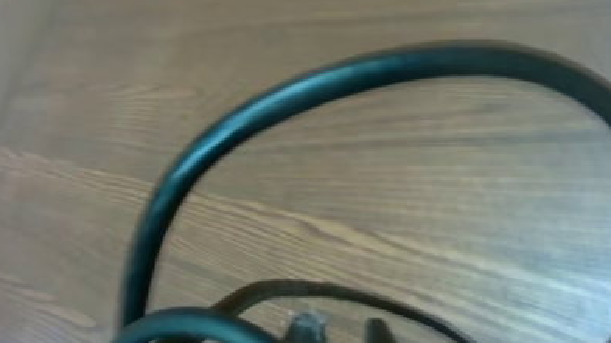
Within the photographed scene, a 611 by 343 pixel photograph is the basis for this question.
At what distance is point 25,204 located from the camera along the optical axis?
2.490 feet

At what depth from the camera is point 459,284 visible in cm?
36.1

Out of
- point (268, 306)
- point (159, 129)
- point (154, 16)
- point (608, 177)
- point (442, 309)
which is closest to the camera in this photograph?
point (608, 177)

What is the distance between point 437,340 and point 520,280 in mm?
73

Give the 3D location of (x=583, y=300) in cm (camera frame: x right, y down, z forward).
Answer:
(17.9, 8.3, 31.0)

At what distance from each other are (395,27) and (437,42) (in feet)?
0.172

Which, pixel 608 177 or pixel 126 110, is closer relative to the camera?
pixel 608 177

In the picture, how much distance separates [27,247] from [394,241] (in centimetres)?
54.7

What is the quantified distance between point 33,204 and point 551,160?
0.687 metres

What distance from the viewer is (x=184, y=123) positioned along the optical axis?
61.2 cm

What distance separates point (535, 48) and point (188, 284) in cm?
38.9

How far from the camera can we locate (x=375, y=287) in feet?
1.308

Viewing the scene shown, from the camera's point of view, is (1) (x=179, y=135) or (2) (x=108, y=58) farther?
(2) (x=108, y=58)

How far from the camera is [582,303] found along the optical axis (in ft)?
1.018

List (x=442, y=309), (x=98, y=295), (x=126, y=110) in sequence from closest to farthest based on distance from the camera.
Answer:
(x=442, y=309) < (x=98, y=295) < (x=126, y=110)

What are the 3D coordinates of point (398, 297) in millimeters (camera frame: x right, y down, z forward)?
(72, 96, 385)

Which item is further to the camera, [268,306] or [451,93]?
[268,306]

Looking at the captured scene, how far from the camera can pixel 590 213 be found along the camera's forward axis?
0.324 m

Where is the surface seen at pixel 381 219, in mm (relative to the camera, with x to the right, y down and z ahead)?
(64, 40, 416)

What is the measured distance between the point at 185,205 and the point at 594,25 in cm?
42.8

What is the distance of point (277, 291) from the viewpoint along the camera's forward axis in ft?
1.484

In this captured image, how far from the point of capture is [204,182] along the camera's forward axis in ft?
1.829

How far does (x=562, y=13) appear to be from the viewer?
383 millimetres
